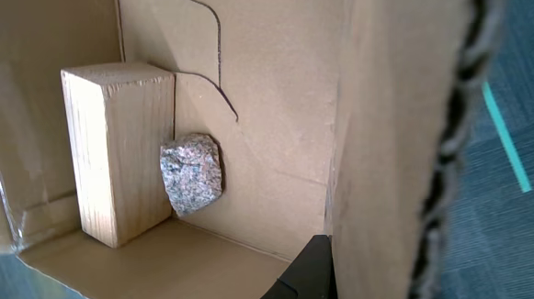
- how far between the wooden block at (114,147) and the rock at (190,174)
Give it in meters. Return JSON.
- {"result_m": 0.050}
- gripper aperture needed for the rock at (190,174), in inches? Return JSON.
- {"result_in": 1.6}
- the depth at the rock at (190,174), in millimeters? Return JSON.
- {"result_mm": 248}
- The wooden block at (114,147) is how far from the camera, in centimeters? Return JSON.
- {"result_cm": 22.1}
